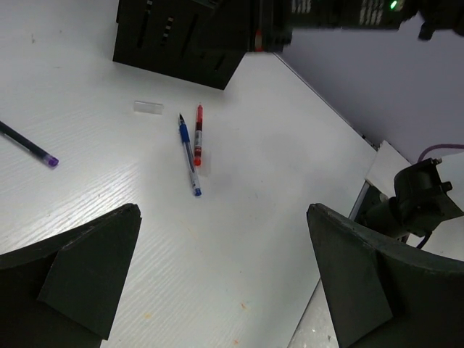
How big is the sideways gap from the hand to the blue pen at [184, 133], and which way (centimetres)? A rough figure will do. left by 6
How much do the fingers need to go left or right to get in line with the red pen at [199, 126] (centimetres)? A rough figure will do. left by 5
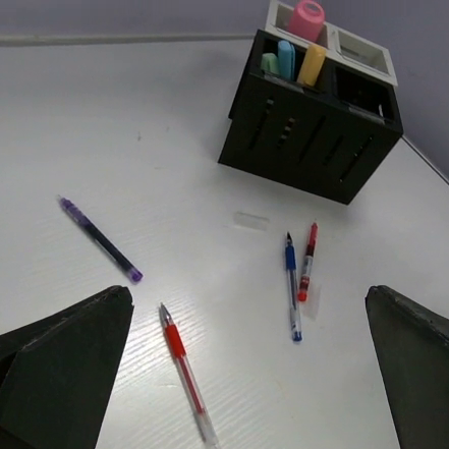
How big is the sideways gap from the hand to the blue pen at [291, 262], and which way (centimetres)? A rough figure will do. right by 4
How much do the fingers need to go left or right to get in line with the red pen at [304, 282] (centimetres)? A rough figure will do. right by 5
